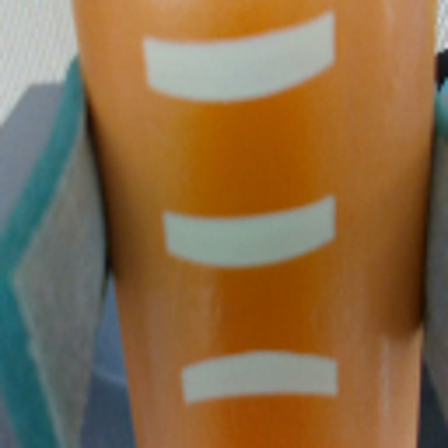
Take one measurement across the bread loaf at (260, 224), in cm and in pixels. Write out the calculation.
True size ≈ 5.5 cm
Opposite edges: (110, 224), (425, 224)
Size in the image = 425 - 110 = 315 px
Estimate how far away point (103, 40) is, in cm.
6.4
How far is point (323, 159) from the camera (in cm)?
6.3
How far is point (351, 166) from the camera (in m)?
0.064
